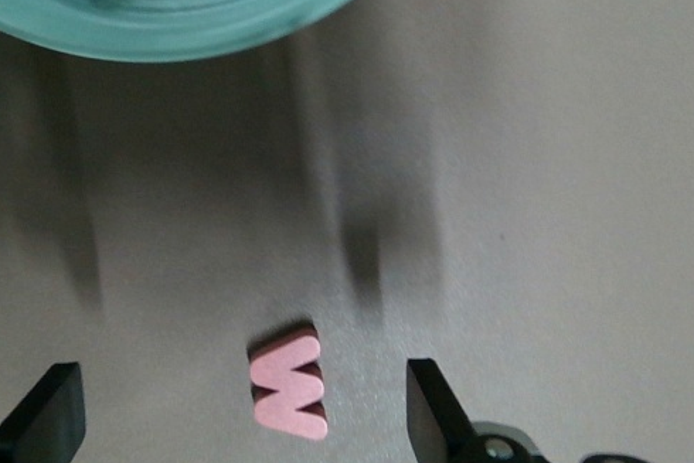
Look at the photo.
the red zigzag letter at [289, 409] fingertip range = 0.029 m.
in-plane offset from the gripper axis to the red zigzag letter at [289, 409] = Right by 0.013 m; down by 0.022 m.
